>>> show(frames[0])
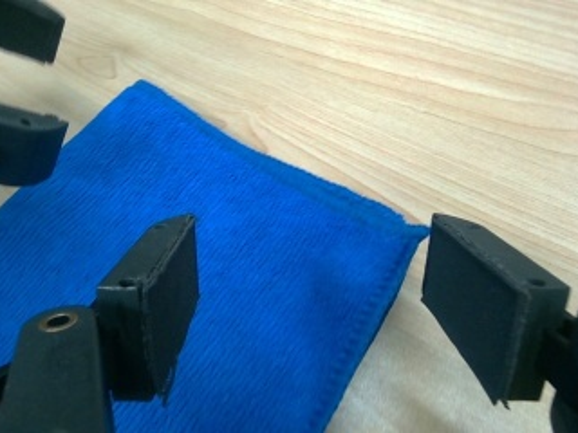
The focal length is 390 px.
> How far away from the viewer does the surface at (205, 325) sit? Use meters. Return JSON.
{"value_m": 0.115}
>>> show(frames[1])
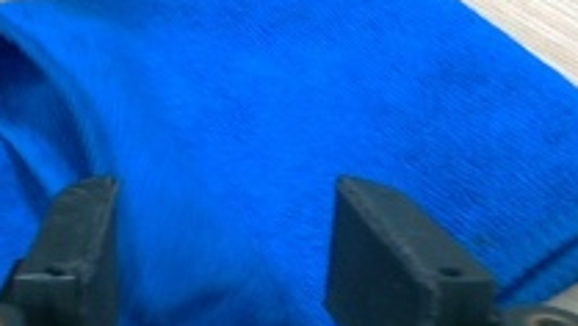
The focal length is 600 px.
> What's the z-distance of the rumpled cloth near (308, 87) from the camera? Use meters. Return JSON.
{"value_m": 0.171}
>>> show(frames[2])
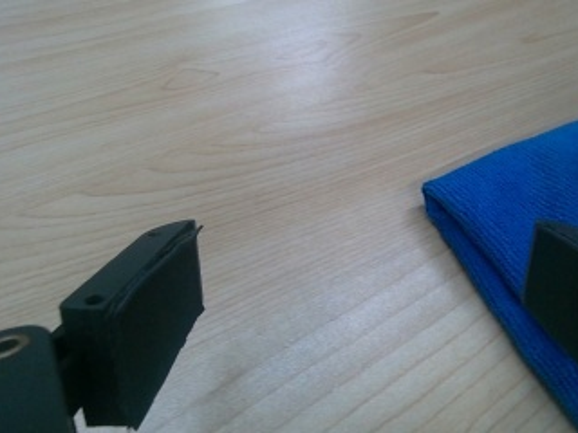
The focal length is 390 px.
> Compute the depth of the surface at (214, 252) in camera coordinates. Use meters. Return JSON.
{"value_m": 0.163}
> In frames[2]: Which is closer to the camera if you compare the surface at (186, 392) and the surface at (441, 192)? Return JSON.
{"value": "surface at (186, 392)"}
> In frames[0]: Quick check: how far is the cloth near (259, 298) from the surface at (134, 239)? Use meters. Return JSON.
{"value_m": 0.052}
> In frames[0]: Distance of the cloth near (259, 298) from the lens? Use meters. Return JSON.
{"value_m": 0.125}
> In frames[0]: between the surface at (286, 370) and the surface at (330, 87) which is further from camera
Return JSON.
{"value": "surface at (330, 87)"}
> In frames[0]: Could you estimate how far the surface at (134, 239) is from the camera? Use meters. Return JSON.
{"value_m": 0.141}
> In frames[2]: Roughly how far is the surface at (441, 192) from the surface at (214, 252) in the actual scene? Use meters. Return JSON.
{"value_m": 0.098}
